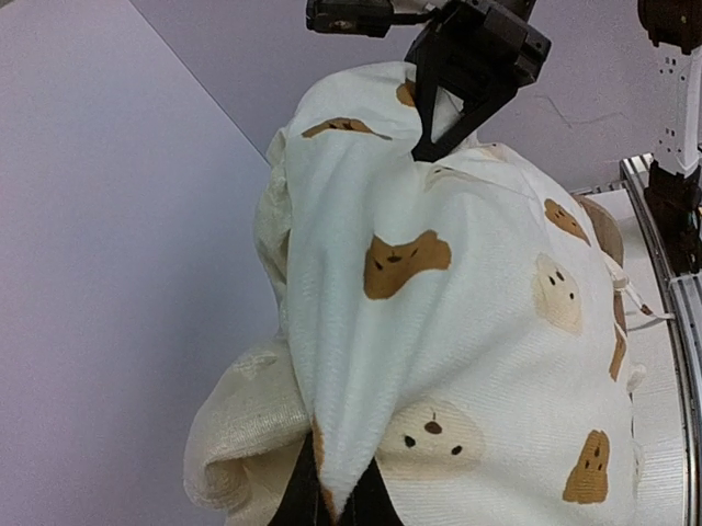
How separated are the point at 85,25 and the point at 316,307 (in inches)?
29.33

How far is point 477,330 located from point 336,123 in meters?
0.124

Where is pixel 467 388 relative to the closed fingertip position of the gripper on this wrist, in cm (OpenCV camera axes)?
(3.6, -1.5, 0.5)

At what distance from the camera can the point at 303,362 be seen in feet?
0.307

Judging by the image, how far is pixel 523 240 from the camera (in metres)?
0.139

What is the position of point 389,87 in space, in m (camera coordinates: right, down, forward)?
(0.031, -0.106, 0.216)

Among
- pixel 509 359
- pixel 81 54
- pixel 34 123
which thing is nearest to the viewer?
pixel 509 359

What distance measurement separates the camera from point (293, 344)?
9.9cm

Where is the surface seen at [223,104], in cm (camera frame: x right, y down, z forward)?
(-26.0, -33.5, 74.8)

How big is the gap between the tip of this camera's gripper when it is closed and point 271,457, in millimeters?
20

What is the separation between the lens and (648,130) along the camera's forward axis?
20.79 inches

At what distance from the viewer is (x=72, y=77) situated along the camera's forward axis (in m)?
0.467

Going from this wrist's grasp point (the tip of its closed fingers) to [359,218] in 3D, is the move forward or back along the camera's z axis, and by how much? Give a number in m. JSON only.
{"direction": "forward", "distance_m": 0.033}

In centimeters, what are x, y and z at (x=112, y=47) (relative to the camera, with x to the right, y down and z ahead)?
(-43.0, -39.3, 53.2)

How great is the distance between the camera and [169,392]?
1.815ft

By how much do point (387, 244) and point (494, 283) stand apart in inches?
1.51

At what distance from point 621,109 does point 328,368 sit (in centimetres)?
74.6

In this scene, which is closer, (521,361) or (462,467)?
(462,467)

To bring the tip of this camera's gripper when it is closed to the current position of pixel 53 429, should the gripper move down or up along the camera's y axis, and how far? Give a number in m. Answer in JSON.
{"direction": "down", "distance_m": 0.190}

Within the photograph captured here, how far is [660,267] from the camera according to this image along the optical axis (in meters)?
0.469

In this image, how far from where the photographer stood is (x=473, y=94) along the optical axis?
0.711 feet

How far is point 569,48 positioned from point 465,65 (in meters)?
0.472

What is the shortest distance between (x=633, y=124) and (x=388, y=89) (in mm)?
638

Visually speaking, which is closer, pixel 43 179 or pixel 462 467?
pixel 462 467

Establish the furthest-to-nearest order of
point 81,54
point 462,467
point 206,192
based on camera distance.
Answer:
point 206,192 > point 81,54 > point 462,467

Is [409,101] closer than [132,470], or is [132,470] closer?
[409,101]

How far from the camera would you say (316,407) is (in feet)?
0.269
